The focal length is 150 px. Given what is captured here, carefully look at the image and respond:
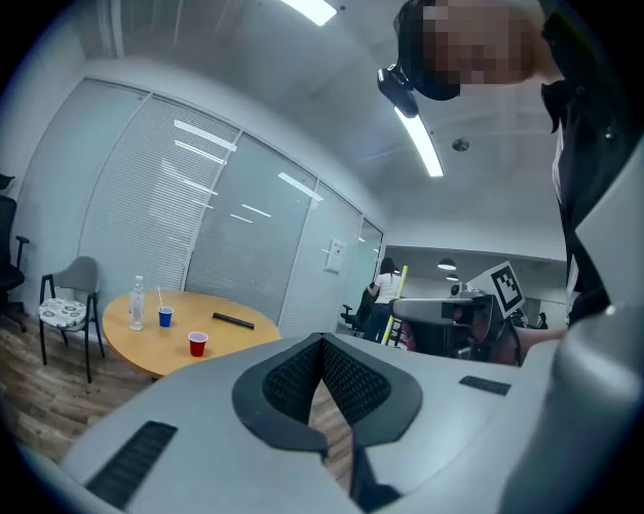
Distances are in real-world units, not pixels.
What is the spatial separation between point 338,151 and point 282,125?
96.9 cm

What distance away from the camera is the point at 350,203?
2406mm

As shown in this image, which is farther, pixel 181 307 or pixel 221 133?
pixel 221 133

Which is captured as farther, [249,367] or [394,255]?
[394,255]

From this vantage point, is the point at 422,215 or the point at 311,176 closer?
the point at 311,176

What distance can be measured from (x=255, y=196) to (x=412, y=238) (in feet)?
9.755

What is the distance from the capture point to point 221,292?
134.6cm

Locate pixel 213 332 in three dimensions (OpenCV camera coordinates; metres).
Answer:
(-0.546, 0.386, 0.640)

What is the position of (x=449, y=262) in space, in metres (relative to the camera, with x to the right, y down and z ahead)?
(3.386, 0.144, 3.468)

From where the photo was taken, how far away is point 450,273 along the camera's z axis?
516.6 cm

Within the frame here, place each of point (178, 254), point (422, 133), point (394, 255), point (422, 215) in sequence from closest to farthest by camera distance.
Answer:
point (178, 254) < point (422, 133) < point (422, 215) < point (394, 255)

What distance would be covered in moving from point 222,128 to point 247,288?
169.7 centimetres

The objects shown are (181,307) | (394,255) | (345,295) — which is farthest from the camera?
(394,255)

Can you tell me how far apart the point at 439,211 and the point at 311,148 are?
108.20 inches

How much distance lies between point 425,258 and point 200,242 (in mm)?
6394

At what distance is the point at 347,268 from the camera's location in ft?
8.325

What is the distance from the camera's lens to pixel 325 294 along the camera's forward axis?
2.261 m

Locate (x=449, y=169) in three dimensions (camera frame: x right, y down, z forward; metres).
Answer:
(2.251, -1.532, 2.068)

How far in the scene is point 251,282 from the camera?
5.050 ft

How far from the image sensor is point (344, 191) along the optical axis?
2336mm

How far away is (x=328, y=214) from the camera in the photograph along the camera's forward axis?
214.3cm

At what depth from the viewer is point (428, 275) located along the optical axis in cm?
569.6

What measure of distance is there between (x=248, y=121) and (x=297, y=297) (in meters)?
2.173
